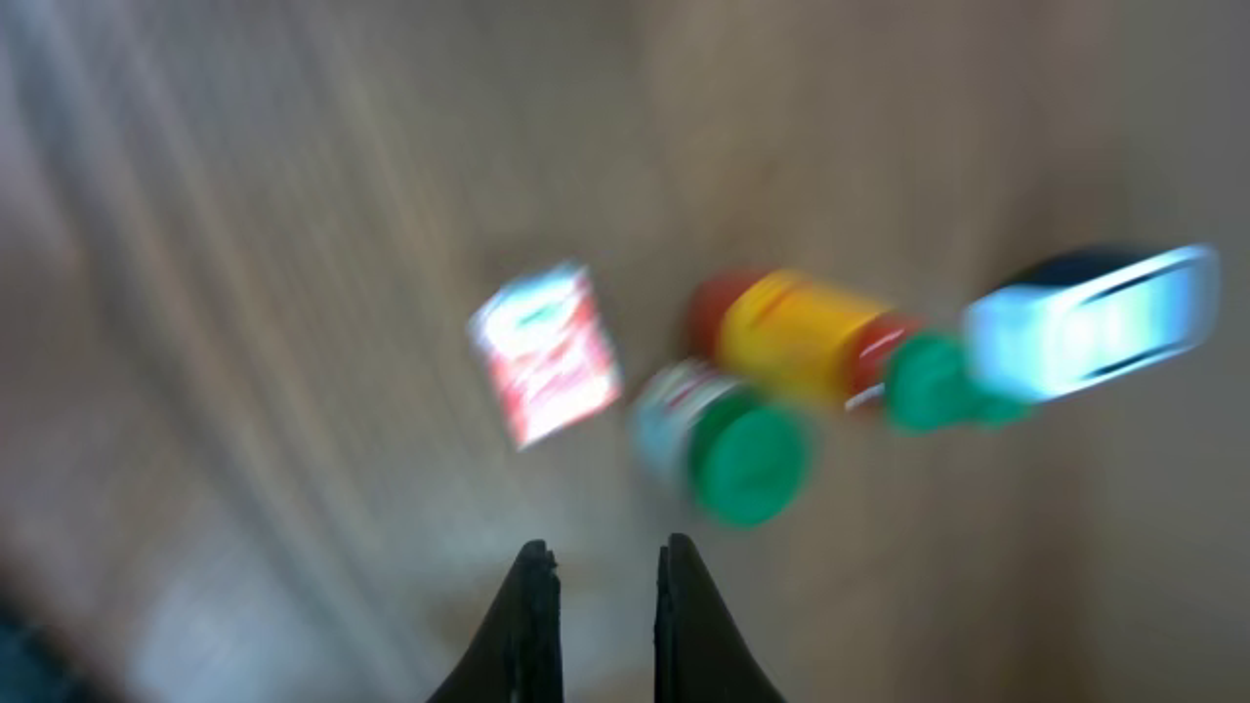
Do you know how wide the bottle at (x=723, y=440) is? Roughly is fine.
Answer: About 6 centimeters.
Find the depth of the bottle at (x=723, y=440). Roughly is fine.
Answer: About 30 centimeters.
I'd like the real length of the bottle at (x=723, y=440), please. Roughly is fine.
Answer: About 10 centimeters.
